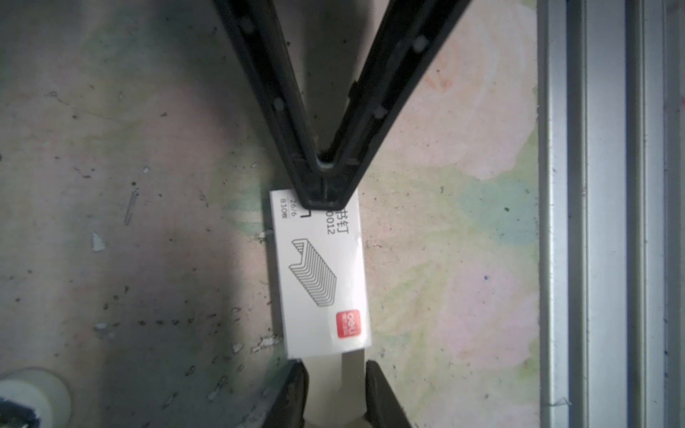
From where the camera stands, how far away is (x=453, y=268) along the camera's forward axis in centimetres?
10.4

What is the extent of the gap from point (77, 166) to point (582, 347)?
22.5 centimetres

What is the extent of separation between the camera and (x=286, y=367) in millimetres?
98

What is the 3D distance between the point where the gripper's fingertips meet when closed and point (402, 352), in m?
0.03

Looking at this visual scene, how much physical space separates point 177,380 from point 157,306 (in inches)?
1.11

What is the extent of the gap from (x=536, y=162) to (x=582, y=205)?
0.03 metres

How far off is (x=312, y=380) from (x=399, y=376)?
39 mm

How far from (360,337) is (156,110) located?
0.365ft

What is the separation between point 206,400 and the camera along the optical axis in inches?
3.75

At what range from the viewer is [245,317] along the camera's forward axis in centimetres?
9.7

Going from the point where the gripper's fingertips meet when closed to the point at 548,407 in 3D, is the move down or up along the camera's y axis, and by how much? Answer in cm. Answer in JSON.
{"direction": "down", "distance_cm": 2.3}

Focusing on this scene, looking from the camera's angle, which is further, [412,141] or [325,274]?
[412,141]

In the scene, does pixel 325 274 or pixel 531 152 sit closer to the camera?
pixel 325 274

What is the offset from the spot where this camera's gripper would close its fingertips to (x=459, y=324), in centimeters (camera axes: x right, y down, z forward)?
(5.6, -1.4, 1.1)

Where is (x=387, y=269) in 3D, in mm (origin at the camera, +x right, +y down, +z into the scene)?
(23, 15, 102)

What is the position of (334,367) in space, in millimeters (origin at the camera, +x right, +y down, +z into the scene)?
(1, 46, 89)

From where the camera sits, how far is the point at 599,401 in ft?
0.36

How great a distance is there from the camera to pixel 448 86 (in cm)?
10.4

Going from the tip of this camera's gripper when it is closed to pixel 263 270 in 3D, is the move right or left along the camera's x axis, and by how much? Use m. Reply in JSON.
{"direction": "left", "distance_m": 0.027}

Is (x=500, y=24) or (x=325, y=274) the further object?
(x=500, y=24)

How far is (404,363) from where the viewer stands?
10.2 centimetres

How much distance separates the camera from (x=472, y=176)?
105 millimetres

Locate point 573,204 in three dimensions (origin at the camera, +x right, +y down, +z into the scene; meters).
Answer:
(0.110, -0.012, 0.110)

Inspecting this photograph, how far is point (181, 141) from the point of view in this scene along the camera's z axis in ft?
0.31

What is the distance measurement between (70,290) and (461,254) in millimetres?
157
